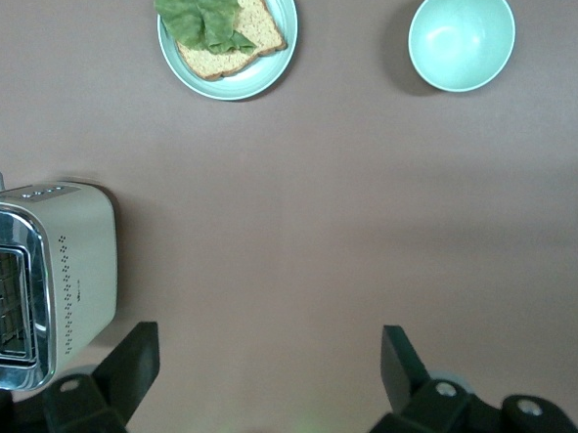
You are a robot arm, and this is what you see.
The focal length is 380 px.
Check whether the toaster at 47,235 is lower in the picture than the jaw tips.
no
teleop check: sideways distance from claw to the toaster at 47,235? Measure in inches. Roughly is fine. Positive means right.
-11
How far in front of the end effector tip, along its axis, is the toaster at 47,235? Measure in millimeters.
287
